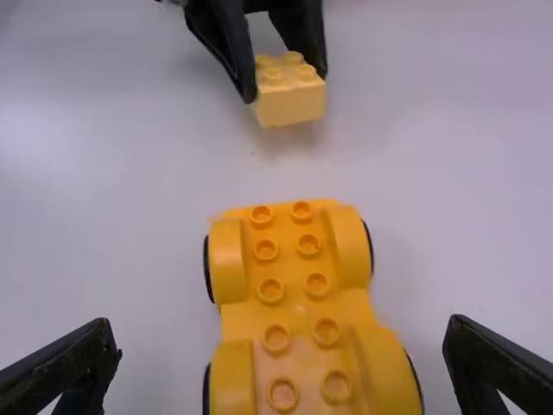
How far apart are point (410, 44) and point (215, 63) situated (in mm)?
150

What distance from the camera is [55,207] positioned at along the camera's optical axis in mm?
172

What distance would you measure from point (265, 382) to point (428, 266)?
0.086m

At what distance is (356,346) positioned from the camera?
102mm

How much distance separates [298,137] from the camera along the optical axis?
7.80 inches

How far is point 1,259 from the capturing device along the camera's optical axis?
155 millimetres

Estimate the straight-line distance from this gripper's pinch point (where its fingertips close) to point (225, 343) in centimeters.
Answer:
2.0

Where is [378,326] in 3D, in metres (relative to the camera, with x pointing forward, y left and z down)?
(0.107, -0.032, 0.036)

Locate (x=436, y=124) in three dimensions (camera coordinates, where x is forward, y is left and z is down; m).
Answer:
(0.201, -0.095, -0.052)

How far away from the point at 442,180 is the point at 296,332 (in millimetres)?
117

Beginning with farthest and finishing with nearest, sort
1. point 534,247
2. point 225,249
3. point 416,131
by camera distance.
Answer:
point 416,131
point 534,247
point 225,249

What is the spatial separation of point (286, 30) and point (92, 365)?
0.188 metres

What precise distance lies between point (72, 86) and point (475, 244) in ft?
0.893

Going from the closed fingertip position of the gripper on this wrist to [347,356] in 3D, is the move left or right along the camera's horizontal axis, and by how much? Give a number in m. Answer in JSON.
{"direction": "right", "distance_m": 0.021}

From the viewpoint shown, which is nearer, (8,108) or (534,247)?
(534,247)

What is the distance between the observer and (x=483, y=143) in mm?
190

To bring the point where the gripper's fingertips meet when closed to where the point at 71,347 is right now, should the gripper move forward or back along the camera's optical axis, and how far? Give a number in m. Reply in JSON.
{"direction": "back", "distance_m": 0.019}

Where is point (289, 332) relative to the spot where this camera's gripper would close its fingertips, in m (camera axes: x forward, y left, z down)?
(0.013, -0.003, 0.004)

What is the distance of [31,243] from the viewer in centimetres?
15.9

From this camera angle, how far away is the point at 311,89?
0.524 ft

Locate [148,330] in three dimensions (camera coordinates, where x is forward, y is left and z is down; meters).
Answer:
(0.133, 0.051, 0.047)

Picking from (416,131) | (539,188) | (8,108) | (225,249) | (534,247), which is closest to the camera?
(225,249)

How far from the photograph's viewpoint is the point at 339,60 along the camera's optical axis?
0.247 m

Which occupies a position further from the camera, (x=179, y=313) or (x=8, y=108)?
(x=8, y=108)

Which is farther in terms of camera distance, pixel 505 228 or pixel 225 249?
pixel 505 228

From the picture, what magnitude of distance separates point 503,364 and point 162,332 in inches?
4.41

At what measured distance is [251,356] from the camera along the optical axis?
3.92 inches
